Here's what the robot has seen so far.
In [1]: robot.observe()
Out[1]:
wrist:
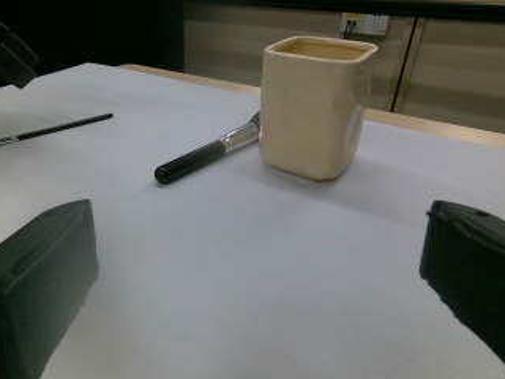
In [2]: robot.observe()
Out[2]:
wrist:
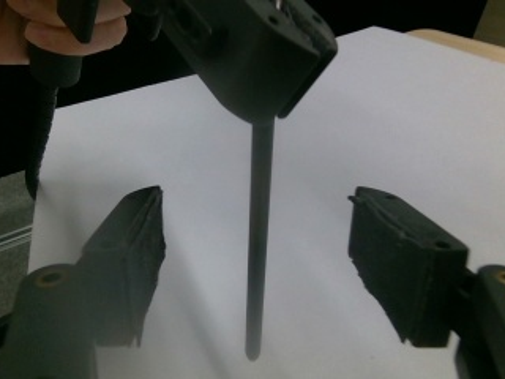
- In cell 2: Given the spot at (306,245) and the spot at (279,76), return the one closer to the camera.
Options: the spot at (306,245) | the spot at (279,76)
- the spot at (279,76)
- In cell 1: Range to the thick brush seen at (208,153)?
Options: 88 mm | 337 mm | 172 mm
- 337 mm
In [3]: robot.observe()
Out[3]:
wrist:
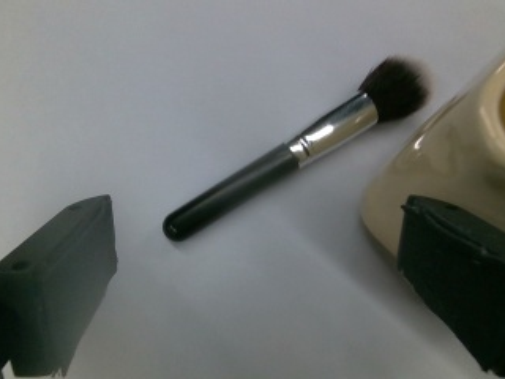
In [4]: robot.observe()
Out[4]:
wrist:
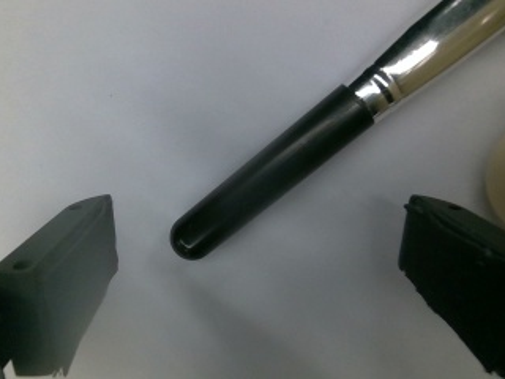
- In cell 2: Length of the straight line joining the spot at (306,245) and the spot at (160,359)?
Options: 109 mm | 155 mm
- 109 mm
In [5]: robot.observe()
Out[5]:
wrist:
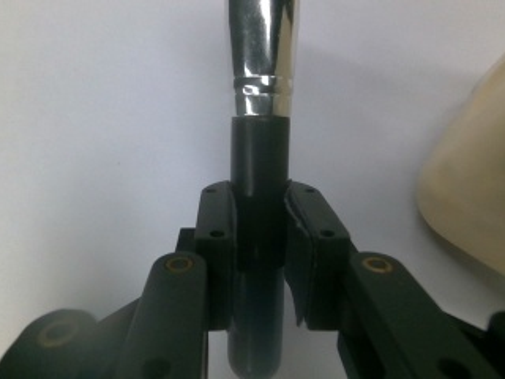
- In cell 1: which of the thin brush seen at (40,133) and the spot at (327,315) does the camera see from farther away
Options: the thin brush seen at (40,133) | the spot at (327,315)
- the thin brush seen at (40,133)
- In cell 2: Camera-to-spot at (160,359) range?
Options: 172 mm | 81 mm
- 172 mm
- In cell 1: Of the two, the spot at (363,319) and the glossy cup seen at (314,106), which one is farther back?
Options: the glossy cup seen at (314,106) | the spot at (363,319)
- the glossy cup seen at (314,106)
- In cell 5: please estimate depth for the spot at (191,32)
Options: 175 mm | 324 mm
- 175 mm
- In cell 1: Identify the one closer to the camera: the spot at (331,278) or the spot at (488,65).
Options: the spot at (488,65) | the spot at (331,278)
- the spot at (331,278)
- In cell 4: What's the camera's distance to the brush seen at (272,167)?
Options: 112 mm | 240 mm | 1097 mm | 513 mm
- 112 mm
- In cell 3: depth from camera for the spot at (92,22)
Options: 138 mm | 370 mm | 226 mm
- 226 mm
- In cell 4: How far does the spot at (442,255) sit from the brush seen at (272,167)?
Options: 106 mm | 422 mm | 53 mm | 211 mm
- 53 mm
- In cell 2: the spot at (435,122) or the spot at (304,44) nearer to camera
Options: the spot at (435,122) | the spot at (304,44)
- the spot at (304,44)
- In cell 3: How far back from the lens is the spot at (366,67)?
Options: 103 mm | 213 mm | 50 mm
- 213 mm
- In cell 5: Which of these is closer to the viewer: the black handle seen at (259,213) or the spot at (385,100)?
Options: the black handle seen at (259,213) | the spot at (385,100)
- the black handle seen at (259,213)
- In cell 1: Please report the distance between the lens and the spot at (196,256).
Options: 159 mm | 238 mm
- 238 mm
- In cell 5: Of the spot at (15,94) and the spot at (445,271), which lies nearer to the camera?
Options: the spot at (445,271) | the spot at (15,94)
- the spot at (445,271)
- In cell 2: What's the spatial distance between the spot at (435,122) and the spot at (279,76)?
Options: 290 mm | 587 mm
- 290 mm
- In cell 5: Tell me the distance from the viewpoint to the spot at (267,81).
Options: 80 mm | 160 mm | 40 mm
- 80 mm
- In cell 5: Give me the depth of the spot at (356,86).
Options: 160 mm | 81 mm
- 160 mm
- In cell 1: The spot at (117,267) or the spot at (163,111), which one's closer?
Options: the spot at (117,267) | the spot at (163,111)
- the spot at (117,267)
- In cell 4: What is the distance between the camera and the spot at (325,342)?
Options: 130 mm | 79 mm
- 130 mm
